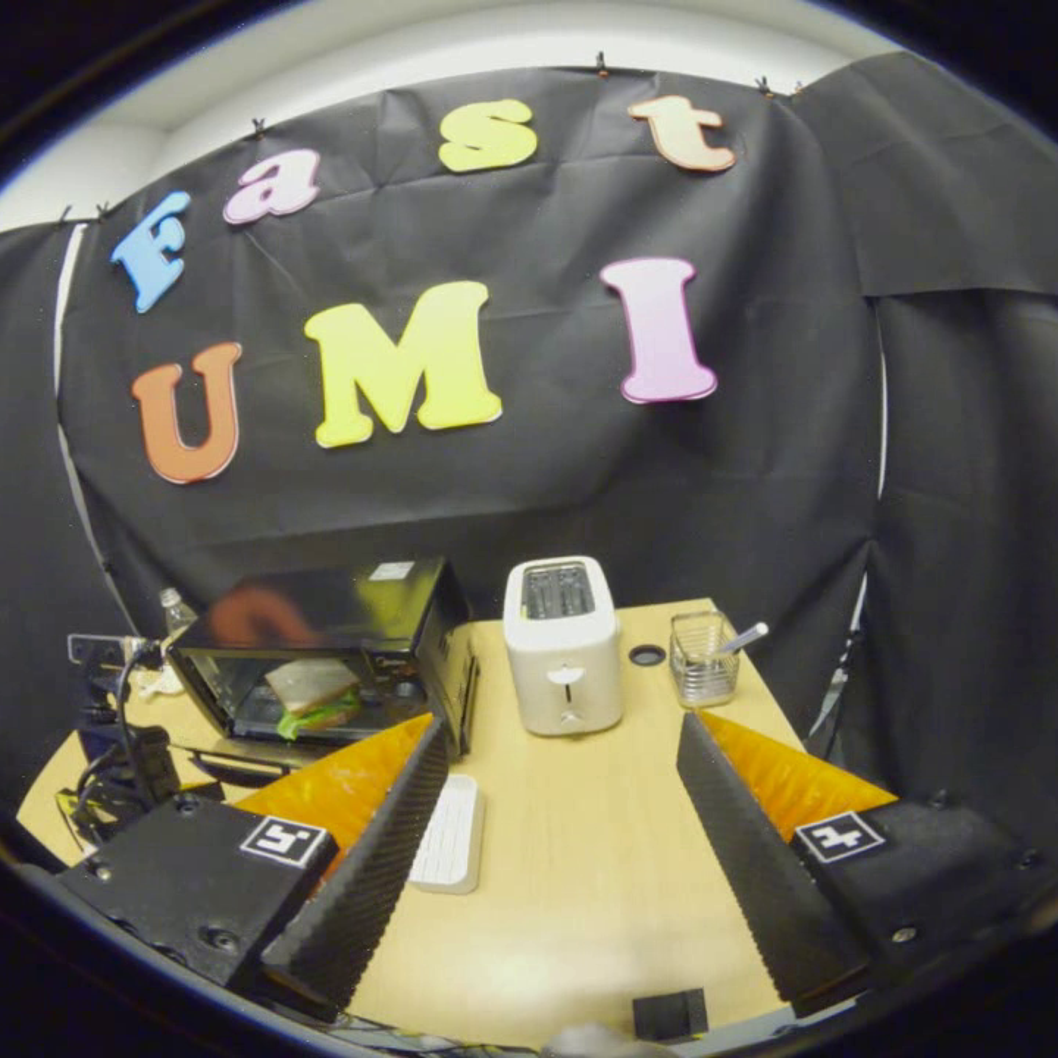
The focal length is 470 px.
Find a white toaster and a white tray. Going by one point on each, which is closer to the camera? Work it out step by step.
White toaster: at (562, 647), depth ≈ 47.2 cm
White tray: at (450, 835), depth ≈ 35.6 cm
Comparison: 35.6 < 47.2
Answer: white tray
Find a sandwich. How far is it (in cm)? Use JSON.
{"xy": [313, 691], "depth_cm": 54.3}
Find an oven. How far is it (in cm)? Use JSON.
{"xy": [316, 609], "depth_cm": 51.2}
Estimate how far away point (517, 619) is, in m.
0.505
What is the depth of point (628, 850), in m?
0.346
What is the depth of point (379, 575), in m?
0.595
